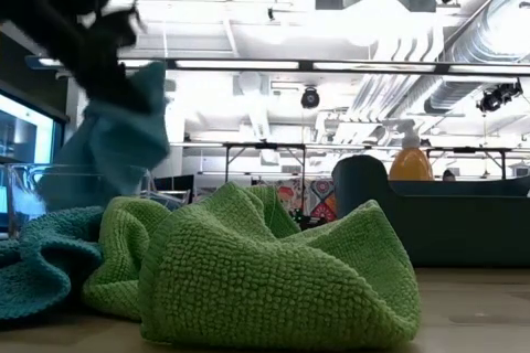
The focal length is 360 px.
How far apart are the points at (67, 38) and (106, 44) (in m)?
0.085
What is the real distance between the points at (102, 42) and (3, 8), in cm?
14.3
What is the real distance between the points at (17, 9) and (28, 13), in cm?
1.3
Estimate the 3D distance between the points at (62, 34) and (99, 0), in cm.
10.0
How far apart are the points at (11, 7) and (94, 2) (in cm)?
10.6
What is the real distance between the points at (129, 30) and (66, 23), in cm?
7.7
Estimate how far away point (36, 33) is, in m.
0.469
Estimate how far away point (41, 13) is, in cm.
46.3
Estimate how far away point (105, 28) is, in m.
0.437
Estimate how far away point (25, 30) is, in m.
0.470
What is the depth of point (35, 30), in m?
0.467
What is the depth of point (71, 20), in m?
0.481
